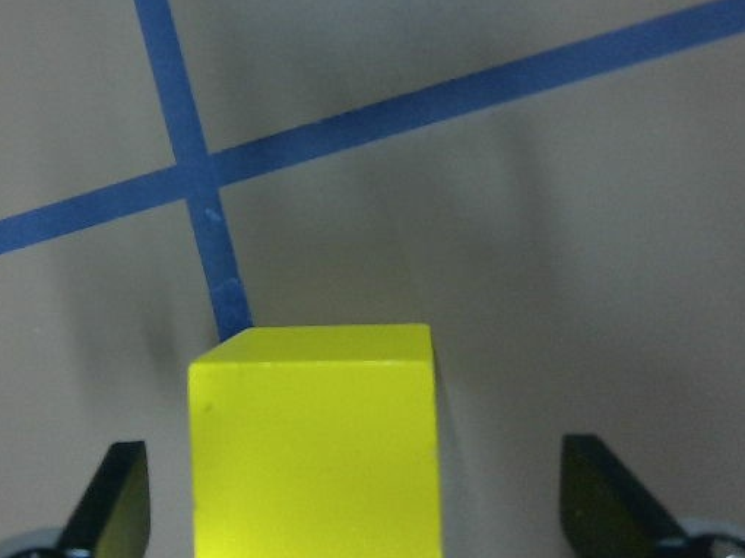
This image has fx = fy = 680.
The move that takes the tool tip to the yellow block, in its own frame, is 0.9 cm left, 1.9 cm up and 2.5 cm back.
